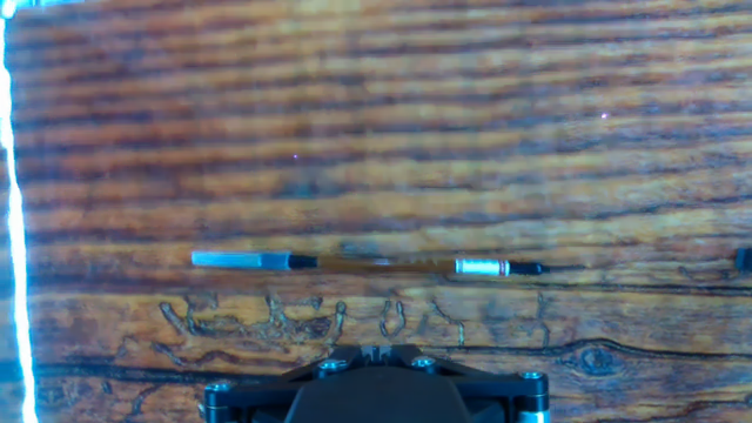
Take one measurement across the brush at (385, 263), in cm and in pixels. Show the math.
Physical size ≈ 25.5 cm
Edges: (191, 258), (550, 269)
Apparent size = √((550 - 191)² + (269 - 258)²) = 359 px
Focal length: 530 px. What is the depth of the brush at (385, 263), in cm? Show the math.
Distance = focal length · physical size / apparent size = 530 · 25.5 / 359 = 37.6 cm
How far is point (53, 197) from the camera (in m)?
0.397
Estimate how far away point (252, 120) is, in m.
0.387
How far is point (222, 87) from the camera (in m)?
0.390
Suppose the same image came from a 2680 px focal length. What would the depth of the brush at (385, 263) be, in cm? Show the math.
Distance = focal length · physical size / apparent size = 2680 · 25.5 / 359 = 190.4 cm
